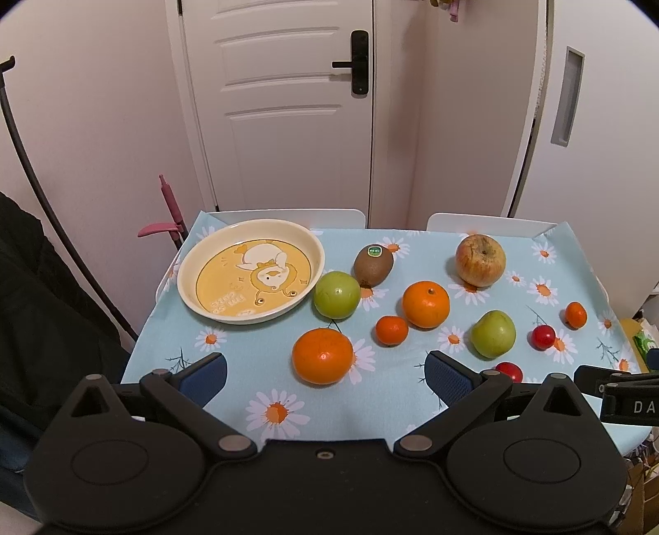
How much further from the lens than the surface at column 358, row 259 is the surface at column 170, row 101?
57.6 cm
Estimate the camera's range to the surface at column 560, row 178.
45.3 cm
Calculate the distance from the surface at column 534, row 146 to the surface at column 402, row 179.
92.2 cm
